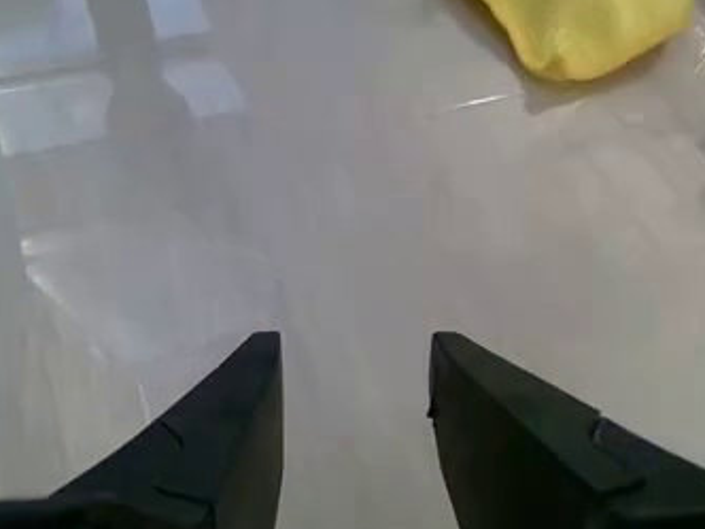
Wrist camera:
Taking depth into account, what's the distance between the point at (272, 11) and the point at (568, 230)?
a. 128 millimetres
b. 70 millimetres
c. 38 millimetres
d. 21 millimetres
a
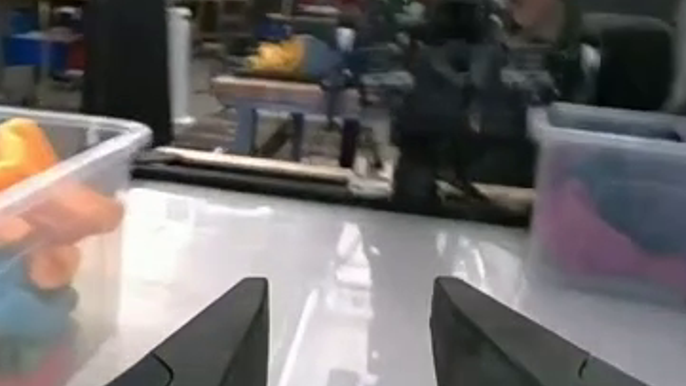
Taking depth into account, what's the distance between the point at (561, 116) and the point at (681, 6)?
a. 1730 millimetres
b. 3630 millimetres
b
